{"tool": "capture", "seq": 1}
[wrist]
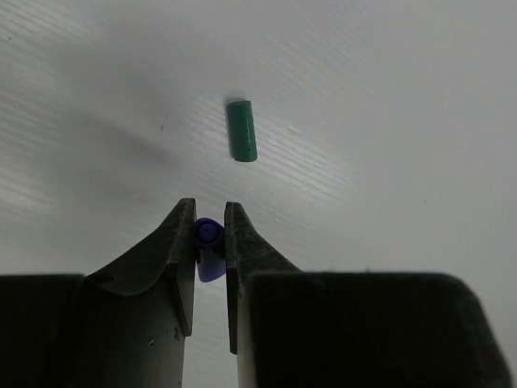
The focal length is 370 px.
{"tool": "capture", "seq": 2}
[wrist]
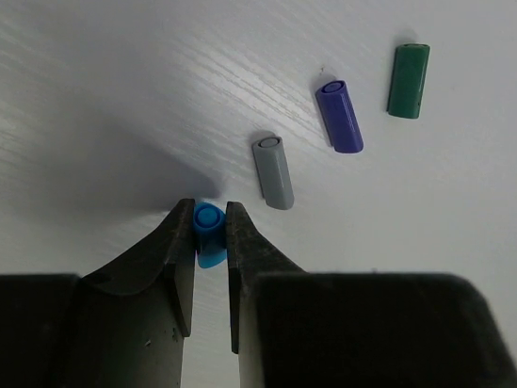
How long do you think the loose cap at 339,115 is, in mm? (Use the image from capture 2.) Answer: 31mm
